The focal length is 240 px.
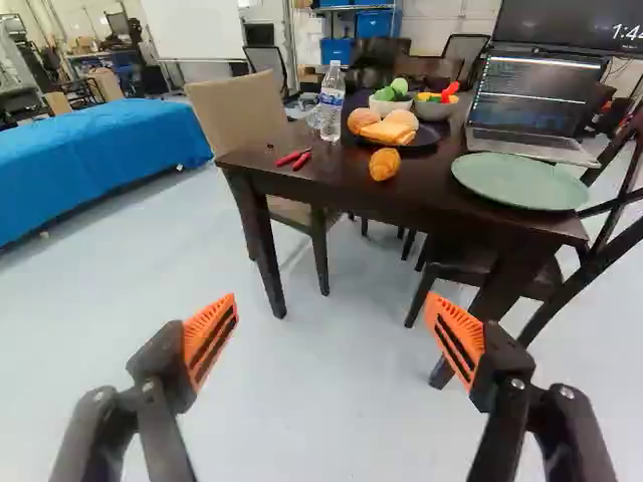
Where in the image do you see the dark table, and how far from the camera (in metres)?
(332,178), 0.516 metres

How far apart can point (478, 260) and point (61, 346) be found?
1607 millimetres

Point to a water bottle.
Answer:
(332,101)

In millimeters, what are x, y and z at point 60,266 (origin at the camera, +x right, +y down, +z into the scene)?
(-1493, 87, 1277)

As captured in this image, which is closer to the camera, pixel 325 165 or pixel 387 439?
pixel 325 165

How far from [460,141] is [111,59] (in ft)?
23.557

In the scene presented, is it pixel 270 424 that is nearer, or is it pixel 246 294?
pixel 270 424

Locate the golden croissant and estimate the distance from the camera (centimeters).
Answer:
(384, 164), 49.4 centimeters

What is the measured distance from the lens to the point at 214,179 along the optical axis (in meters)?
2.072

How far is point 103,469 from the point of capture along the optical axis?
8.2 cm

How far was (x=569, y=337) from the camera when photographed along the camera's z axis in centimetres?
92.3

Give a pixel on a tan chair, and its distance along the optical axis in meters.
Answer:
[241,121], 0.908 meters

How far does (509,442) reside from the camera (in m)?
0.082

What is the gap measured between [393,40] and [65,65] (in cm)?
678.3

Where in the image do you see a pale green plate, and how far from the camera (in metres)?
(520, 181), 0.482 metres

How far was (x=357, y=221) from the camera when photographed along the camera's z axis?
156.9 cm

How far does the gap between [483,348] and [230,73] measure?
18.769 feet

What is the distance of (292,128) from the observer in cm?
80.4

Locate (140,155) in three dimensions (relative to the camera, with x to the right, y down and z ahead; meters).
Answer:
(-1.407, -0.711, 1.741)

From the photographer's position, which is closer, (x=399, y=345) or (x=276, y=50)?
(x=399, y=345)

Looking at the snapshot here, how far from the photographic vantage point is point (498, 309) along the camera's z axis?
52.4 centimetres

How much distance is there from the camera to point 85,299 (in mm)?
1114
